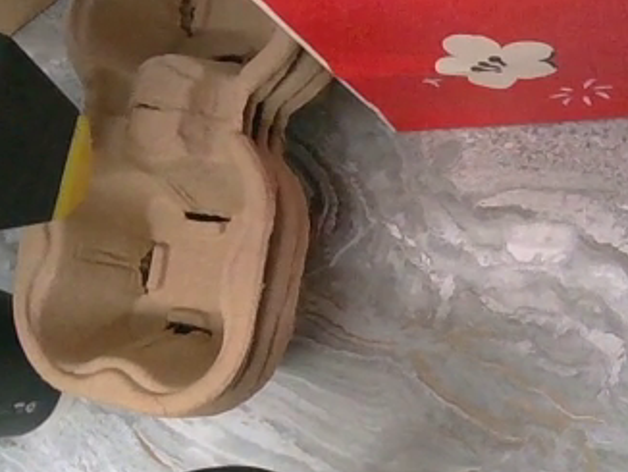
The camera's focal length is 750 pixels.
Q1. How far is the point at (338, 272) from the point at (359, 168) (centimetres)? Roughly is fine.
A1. 4 centimetres

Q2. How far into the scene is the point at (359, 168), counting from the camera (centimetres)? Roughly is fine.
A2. 31 centimetres

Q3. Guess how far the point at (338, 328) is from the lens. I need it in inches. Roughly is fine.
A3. 12 inches

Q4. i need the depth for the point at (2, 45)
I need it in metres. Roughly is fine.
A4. 0.22 metres

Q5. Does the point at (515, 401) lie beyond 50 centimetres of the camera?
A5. no

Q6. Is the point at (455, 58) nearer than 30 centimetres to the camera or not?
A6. yes

